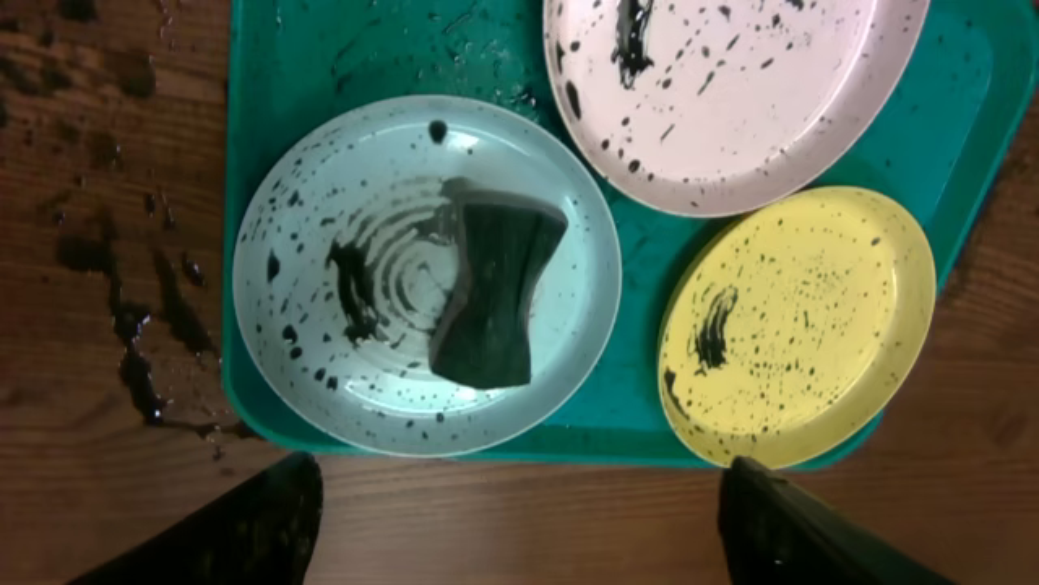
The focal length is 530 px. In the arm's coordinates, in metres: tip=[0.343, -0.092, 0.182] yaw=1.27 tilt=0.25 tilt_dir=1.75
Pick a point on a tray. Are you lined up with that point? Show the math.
Tray: pixel (330, 56)
Going straight down, the gripper lands at: (438, 240)
Error right in the image: about -0.043 m
Error up in the image: about 0.083 m
Image right, in the arm's axes = (cos(yaw), sin(yaw)) = (cos(1.27), sin(1.27)) = (0.296, 0.955)
Image up, in the arm's axes = (-sin(yaw), cos(yaw)) = (-0.955, 0.296)
Move = error right * image right + error up * image up = -0.043 * (0.296, 0.955) + 0.083 * (-0.955, 0.296) = (-0.092, -0.016) m
New position = tip + move = (0.343, -0.092) + (-0.092, -0.016) = (0.251, -0.108) m
Distance to move = sqrt((-0.092)^2 + (-0.016)^2) = 0.093 m
Lined up (within 0.02 m)? 0.093 >= 0.02, so no
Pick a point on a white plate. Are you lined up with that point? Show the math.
White plate: pixel (711, 116)
Going straight down, the gripper lands at: (438, 240)
Error right in the image: about 0.139 m
Error up in the image: about 0.060 m
Image right, in the arm's axes = (cos(yaw), sin(yaw)) = (cos(1.27), sin(1.27)) = (0.296, 0.955)
Image up, in the arm's axes = (-sin(yaw), cos(yaw)) = (-0.955, 0.296)
Move = error right * image right + error up * image up = 0.139 * (0.296, 0.955) + 0.060 * (-0.955, 0.296) = (-0.016, 0.151) m
New position = tip + move = (0.343, -0.092) + (-0.016, 0.151) = (0.327, 0.059) m
Distance to move = sqrt((-0.016)^2 + 0.151^2) = 0.152 m
Lined up (within 0.02 m)? 0.152 >= 0.02, so no
